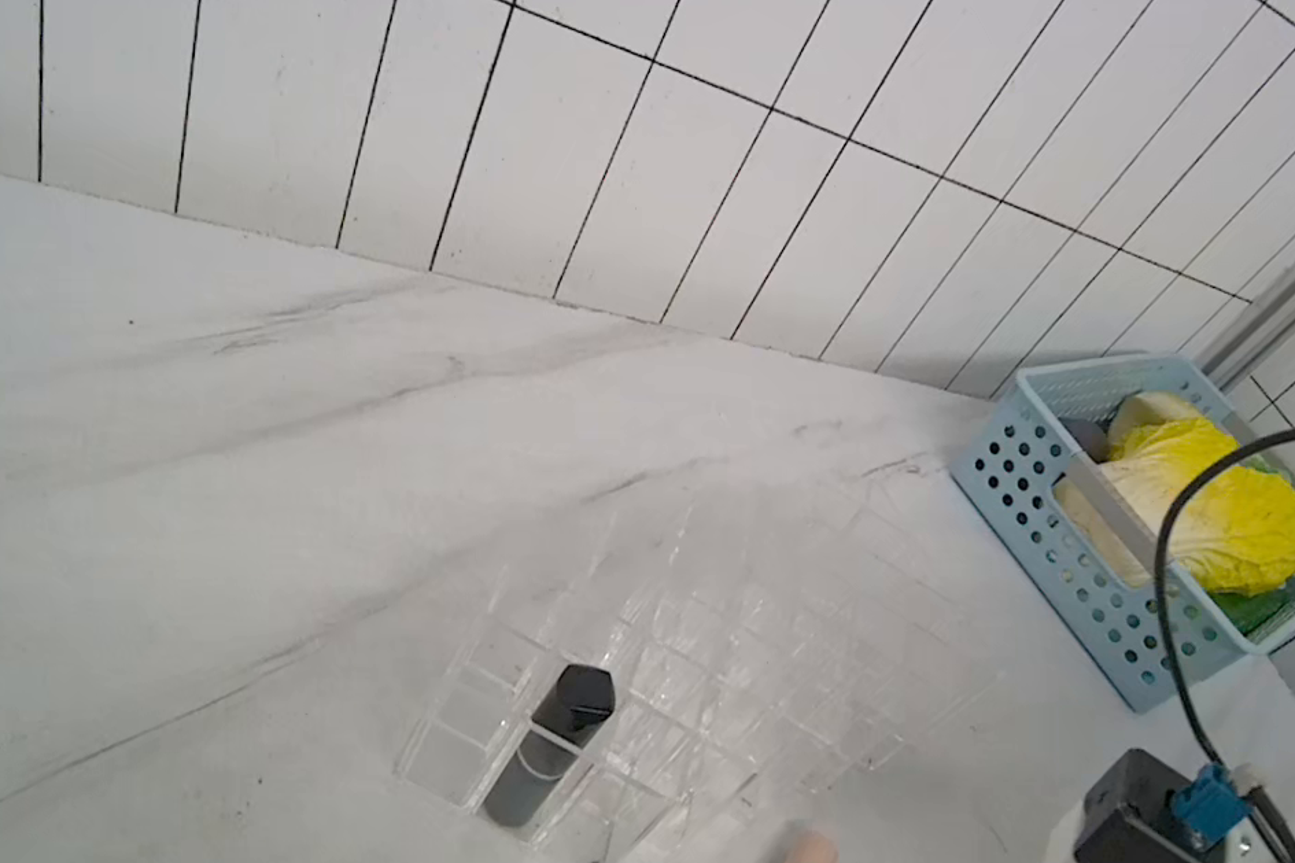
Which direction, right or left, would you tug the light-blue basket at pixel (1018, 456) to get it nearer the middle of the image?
left
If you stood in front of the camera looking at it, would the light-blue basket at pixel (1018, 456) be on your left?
yes
